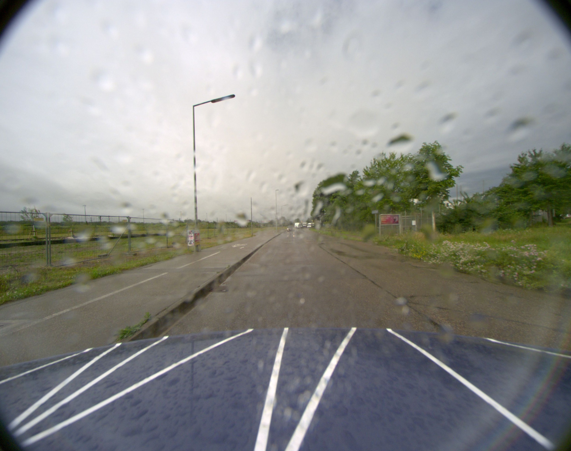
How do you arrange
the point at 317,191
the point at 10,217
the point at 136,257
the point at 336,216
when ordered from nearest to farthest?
the point at 10,217 → the point at 136,257 → the point at 336,216 → the point at 317,191

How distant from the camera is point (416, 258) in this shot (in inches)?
336

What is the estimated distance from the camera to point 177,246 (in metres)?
16.5

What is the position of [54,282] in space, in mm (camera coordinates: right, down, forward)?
(-6379, 1502, 5516)

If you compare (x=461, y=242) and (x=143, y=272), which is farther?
(x=461, y=242)

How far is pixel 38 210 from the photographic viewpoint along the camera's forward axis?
98.0 feet

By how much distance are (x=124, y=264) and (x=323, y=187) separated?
49397 mm

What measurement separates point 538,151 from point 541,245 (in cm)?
2171

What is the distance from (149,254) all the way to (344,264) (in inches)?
419

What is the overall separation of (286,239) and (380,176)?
45.5 feet

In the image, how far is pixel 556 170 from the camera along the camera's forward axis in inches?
791

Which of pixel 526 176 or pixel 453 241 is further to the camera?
pixel 526 176

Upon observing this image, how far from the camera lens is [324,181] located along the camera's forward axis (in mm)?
54206

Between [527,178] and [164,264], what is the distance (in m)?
34.9

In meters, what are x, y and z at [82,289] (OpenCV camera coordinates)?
(-5.30, 1.61, 5.21)

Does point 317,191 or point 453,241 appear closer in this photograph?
point 453,241

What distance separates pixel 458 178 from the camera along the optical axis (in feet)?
44.1

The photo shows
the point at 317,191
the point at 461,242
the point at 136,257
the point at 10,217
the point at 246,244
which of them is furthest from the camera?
the point at 317,191

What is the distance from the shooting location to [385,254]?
408 inches

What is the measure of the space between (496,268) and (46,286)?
12.0 metres

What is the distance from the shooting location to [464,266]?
6045 mm

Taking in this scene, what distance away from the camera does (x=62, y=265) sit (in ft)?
28.7

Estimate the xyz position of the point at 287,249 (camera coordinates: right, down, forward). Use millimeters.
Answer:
(55, 1478, 13668)
